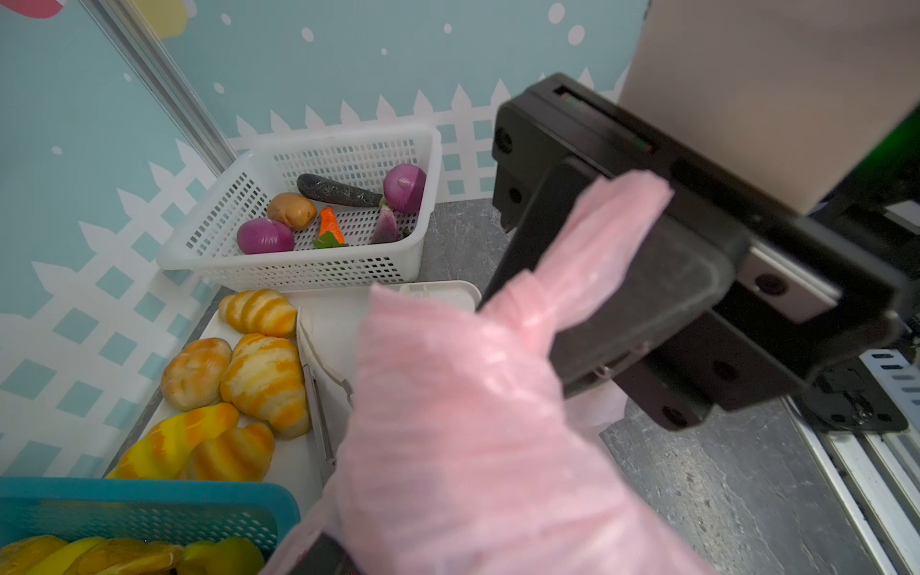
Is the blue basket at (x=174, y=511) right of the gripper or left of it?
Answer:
left
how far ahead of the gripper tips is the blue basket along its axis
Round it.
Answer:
~3 inches
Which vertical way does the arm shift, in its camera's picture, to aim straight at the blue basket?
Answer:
down
